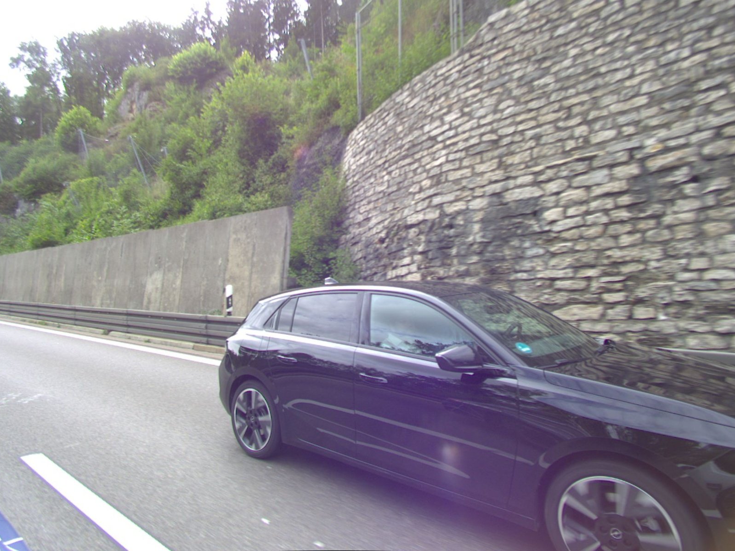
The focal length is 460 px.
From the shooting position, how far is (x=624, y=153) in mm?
5965

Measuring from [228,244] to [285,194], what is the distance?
3983 millimetres

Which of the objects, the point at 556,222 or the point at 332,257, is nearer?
the point at 556,222

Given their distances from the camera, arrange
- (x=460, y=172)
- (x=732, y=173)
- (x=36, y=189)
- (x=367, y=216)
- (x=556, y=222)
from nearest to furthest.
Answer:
(x=732, y=173) < (x=556, y=222) < (x=460, y=172) < (x=367, y=216) < (x=36, y=189)

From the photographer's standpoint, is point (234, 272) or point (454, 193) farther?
point (234, 272)

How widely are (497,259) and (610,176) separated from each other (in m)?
1.72

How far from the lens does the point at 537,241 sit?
20.8 feet

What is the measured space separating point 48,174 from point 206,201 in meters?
29.3

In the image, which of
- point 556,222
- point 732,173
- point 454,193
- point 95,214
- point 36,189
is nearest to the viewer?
point 732,173

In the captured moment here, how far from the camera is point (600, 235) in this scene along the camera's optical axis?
232 inches

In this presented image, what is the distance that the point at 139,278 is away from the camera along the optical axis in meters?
13.2

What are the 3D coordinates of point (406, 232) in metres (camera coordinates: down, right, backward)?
(-0.73, 0.68, -8.02)

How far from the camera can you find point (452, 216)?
23.8 ft

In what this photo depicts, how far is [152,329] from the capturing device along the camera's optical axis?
443 inches

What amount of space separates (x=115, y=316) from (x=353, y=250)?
7784mm

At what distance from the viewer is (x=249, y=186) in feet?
51.8

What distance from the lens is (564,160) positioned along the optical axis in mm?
6436

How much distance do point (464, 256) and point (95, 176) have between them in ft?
120

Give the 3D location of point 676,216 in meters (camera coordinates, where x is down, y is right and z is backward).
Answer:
(-0.66, 3.53, -5.49)

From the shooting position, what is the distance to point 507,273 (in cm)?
652

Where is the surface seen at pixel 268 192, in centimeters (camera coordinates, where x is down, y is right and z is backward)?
(-268, -330, -1494)

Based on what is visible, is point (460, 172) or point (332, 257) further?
point (332, 257)

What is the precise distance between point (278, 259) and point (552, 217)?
5370 mm
